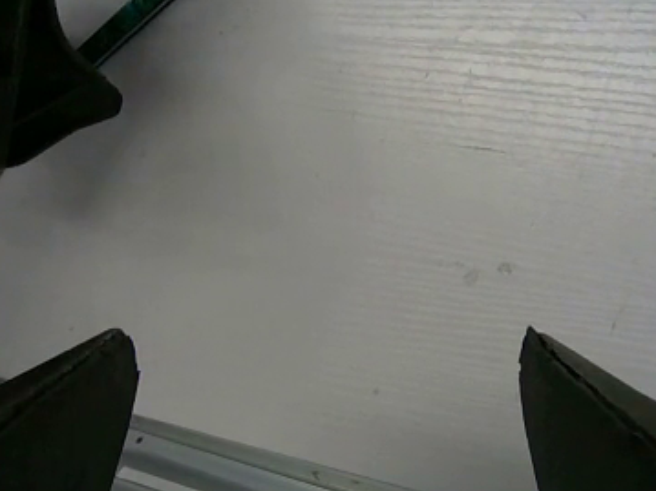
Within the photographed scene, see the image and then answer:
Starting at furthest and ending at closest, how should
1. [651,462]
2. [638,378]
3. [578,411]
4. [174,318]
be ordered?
[174,318] → [638,378] → [578,411] → [651,462]

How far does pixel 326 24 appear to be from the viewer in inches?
13.09

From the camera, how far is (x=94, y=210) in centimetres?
37.9

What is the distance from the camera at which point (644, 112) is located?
11.19 inches

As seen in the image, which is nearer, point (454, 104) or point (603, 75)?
point (603, 75)

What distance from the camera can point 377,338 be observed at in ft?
1.06

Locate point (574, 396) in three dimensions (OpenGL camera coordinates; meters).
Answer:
(0.039, -0.024, -0.110)

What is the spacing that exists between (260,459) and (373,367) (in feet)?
0.25

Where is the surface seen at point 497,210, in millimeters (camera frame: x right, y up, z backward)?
(73, 15, -305)

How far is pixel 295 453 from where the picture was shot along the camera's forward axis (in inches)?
13.41

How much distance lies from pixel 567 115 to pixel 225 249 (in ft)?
0.56

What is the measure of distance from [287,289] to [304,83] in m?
0.10

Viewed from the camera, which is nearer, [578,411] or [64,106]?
[578,411]

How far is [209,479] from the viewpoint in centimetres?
35.9

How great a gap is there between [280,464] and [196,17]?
0.22 m

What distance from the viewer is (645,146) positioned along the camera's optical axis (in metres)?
0.28

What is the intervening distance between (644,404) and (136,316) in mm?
306

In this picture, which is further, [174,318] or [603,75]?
[174,318]

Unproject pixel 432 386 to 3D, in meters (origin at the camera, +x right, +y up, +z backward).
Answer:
(0.046, -0.063, -0.316)

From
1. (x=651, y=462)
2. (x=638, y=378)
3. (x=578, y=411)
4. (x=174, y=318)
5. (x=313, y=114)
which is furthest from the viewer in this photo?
(x=174, y=318)

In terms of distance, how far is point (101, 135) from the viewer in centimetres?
37.7

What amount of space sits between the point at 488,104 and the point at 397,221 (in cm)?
6.4

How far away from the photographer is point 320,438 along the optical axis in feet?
1.10
